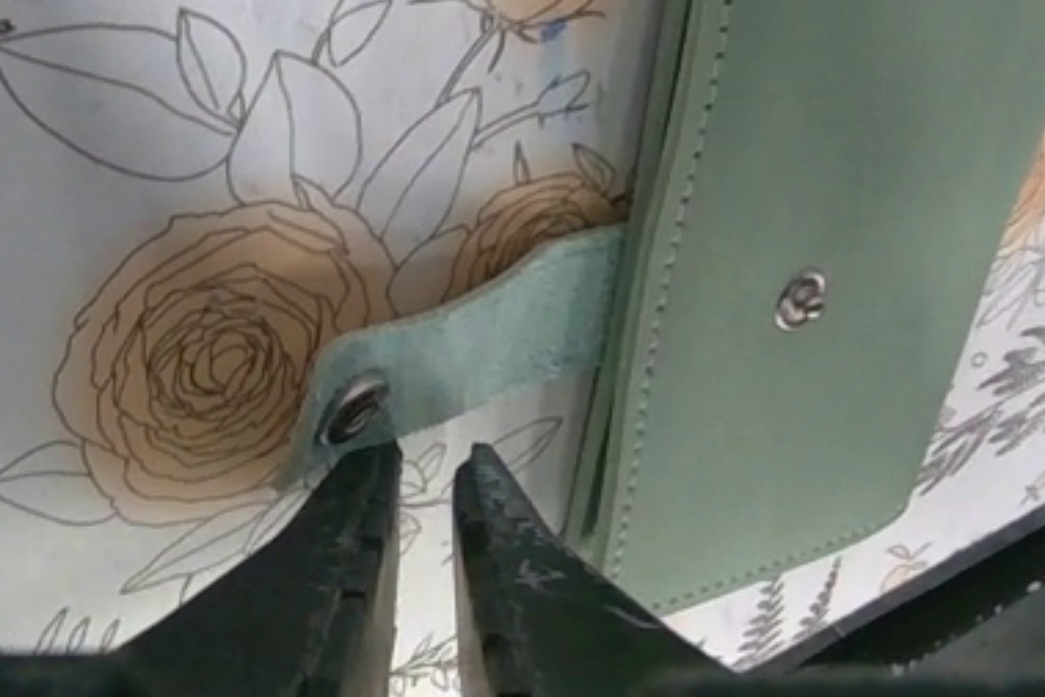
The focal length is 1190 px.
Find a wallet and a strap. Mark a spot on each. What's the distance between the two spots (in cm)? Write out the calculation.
Wallet: at (834, 246), depth ≈ 15.7 cm
Strap: at (500, 348), depth ≈ 14.9 cm
Offset in the image plane ≈ 4.7 cm
Depth offset = 15.7 - 14.9 = 0.8 cm
Total distance = √(offset in the image plane² + depth offset²) = √(4.7² + 0.8²) = 4.8 cm
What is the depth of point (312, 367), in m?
0.138
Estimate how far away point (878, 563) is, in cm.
25.3
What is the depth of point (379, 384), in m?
0.142
